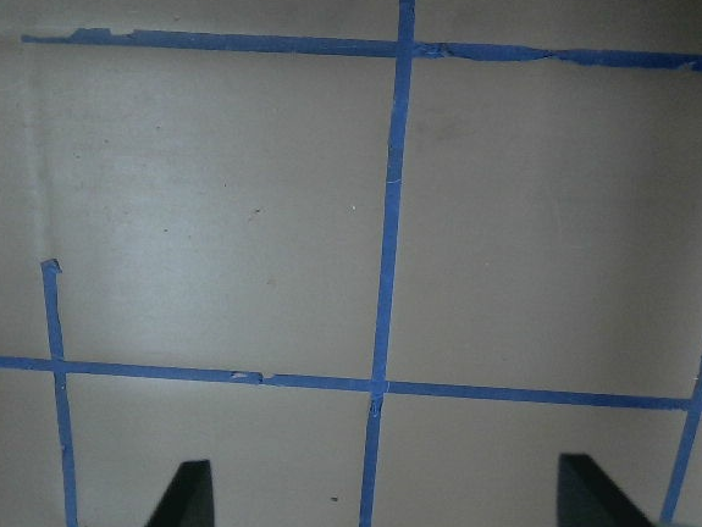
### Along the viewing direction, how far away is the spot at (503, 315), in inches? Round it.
16 in

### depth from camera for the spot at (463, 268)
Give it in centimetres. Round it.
40 cm

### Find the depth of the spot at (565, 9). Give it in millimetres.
352 mm

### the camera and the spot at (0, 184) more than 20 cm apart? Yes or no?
yes

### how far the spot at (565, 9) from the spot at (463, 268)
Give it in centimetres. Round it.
18 cm

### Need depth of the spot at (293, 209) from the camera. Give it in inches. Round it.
15 in

